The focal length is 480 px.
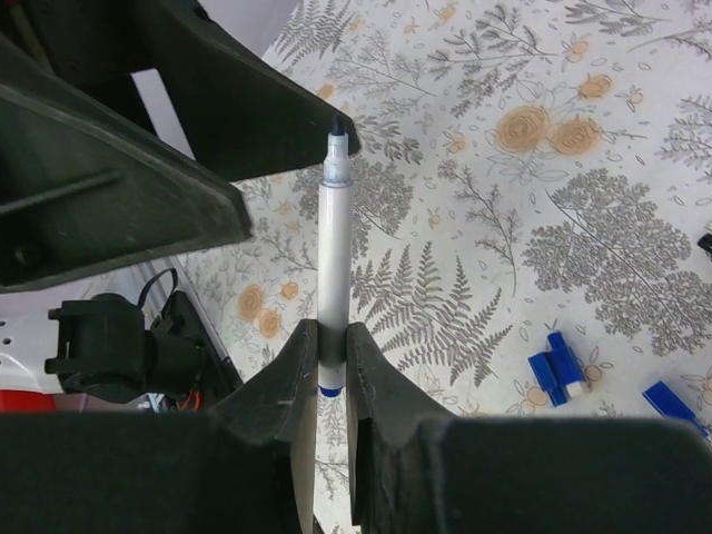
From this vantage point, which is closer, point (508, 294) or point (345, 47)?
point (508, 294)

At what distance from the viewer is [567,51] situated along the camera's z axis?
0.37m

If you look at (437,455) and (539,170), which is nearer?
(437,455)

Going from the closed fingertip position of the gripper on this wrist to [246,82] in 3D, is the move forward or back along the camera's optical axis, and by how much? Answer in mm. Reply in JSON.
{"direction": "forward", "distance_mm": 23}

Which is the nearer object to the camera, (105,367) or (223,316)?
(105,367)

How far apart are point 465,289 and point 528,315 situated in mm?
50

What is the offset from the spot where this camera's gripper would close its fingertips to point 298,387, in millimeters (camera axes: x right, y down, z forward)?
(-4, 3, -59)

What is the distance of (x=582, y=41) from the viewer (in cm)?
36.5

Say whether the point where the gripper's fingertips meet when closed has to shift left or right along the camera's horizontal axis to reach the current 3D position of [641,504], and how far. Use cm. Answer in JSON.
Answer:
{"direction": "right", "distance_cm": 2.5}

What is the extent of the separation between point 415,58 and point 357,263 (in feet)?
0.67

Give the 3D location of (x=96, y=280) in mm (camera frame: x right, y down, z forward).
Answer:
(-389, 21, 700)

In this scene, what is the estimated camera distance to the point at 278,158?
183 millimetres

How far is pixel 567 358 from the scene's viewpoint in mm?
299

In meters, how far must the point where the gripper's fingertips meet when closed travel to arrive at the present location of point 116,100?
0.12

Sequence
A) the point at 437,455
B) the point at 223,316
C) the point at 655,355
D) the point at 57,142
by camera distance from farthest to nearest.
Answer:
the point at 223,316 → the point at 655,355 → the point at 57,142 → the point at 437,455

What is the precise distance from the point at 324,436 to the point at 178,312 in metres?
0.25

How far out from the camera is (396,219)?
1.373ft

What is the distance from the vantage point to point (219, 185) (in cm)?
11.3

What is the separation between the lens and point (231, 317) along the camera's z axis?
50.9 cm

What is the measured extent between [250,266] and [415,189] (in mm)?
202

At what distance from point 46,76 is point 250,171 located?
0.08m

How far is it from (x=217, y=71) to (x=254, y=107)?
0.060 ft

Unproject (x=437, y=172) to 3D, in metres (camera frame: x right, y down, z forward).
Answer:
(0.068, -0.079, 0.407)

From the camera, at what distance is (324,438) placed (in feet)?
1.31

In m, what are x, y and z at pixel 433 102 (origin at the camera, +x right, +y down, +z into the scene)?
(0.068, -0.146, 0.432)

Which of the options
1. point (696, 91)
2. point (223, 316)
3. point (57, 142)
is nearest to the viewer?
point (57, 142)

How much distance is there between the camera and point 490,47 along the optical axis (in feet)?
1.35
